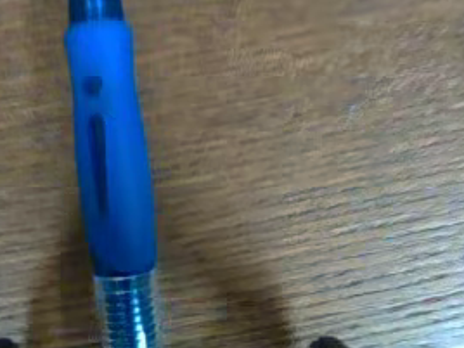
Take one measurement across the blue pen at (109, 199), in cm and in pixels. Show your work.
True size ≈ 1.2 cm
Opposite edges: (81, 202), (153, 196)
Size in the image = √((153 − 81)² + (202 − 196)²) = 72 px
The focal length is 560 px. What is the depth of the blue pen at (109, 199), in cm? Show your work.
Depth = focal length × true size / size in the image = 560 × 1.2 / 72 = 9.3 cm
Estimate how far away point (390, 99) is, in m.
0.10
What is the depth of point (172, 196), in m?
0.10
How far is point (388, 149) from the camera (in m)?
0.10
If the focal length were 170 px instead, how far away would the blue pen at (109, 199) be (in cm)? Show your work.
Depth = focal length × true size / size in the image = 170 × 1.2 / 72 = 2.8 cm
